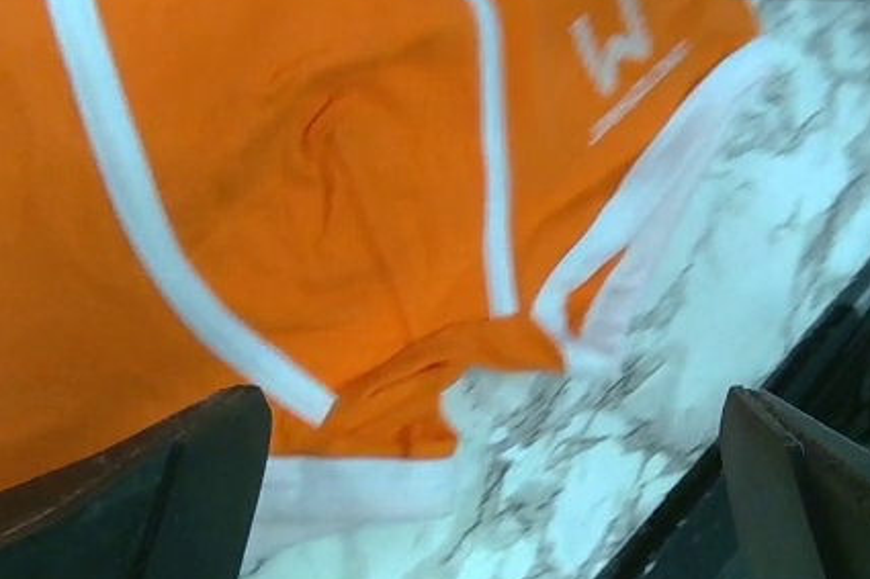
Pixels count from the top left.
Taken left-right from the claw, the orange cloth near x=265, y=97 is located 6.0 cm to the left.
